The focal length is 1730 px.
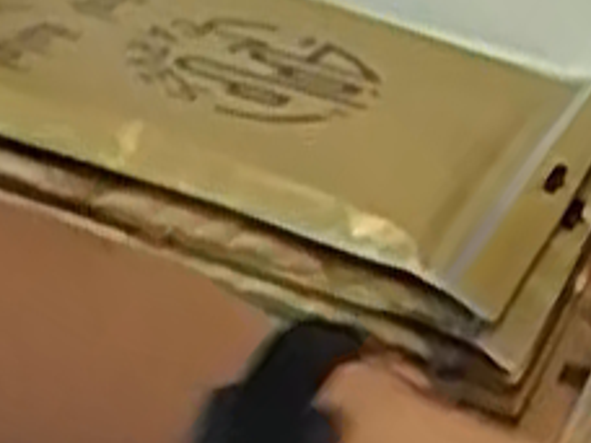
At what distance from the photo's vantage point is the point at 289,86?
754mm

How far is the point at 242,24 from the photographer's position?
79.2cm

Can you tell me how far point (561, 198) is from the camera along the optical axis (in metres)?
0.726

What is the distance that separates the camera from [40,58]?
72.6cm

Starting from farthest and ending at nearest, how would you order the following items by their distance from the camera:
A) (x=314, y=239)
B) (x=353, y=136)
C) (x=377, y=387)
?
(x=353, y=136), (x=314, y=239), (x=377, y=387)

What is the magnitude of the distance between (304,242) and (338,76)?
14.5 cm

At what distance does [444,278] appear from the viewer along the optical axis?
62.4 centimetres

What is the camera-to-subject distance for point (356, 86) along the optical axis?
2.484ft

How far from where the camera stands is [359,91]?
0.752m

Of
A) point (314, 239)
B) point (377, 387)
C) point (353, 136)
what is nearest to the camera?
point (377, 387)

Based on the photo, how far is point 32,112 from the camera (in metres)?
0.682

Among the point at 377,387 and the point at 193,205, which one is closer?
the point at 377,387

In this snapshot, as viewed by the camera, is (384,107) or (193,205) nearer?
(193,205)

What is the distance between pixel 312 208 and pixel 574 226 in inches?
5.08

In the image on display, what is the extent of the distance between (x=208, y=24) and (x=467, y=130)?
0.133m

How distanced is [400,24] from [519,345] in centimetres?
21.6

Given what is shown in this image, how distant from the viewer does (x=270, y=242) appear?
64.7cm

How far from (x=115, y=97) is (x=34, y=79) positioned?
36 millimetres

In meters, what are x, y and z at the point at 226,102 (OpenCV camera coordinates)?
(-0.029, -0.050, 0.725)

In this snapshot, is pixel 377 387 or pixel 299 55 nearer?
pixel 377 387

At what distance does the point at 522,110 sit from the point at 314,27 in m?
0.103

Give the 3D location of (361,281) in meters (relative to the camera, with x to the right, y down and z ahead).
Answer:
(0.024, 0.022, 0.638)

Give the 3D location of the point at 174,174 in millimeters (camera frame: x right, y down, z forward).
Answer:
(-45, -18, 654)
